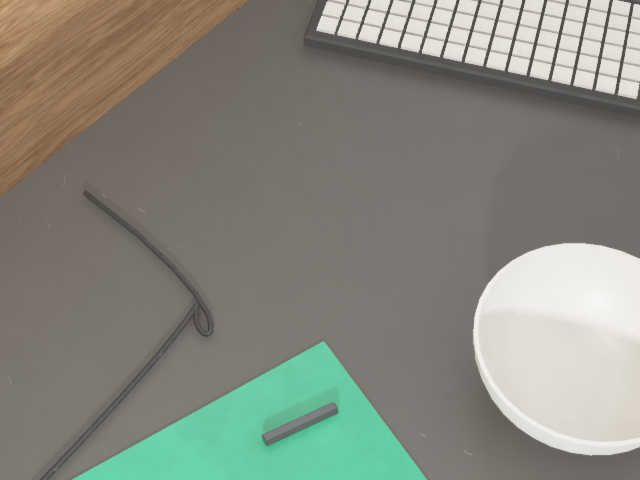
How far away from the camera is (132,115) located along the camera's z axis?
105.0 cm

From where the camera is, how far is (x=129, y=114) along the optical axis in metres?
1.051

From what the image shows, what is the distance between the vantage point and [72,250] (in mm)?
970

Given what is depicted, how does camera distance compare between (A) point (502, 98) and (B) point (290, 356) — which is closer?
(B) point (290, 356)

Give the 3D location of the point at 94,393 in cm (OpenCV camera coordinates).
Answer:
(-16.3, 11.1, 89.9)

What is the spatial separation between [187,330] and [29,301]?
4.87 inches

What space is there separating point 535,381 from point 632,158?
23.8 centimetres

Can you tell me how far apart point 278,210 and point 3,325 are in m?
0.232

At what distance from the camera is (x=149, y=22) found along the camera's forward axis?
4.459 feet

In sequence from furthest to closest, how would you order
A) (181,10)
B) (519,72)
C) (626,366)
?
(181,10)
(519,72)
(626,366)

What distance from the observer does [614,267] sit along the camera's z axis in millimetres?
911

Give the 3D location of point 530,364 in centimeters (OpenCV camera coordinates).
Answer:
(15.5, 9.2, 91.6)

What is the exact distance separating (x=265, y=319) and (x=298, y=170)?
14.5 cm

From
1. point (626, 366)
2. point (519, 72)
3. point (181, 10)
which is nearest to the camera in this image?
point (626, 366)

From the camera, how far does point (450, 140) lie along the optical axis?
1.043 metres

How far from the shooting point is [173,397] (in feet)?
2.948

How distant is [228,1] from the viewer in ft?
4.801

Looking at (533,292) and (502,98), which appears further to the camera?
(502,98)

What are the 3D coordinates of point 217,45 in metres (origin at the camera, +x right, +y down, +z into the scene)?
(-0.091, -0.172, 1.099)

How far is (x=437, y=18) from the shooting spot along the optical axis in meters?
1.101

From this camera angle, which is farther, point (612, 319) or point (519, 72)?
point (519, 72)

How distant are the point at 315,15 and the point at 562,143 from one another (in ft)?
0.810

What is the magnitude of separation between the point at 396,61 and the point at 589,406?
14.04 inches
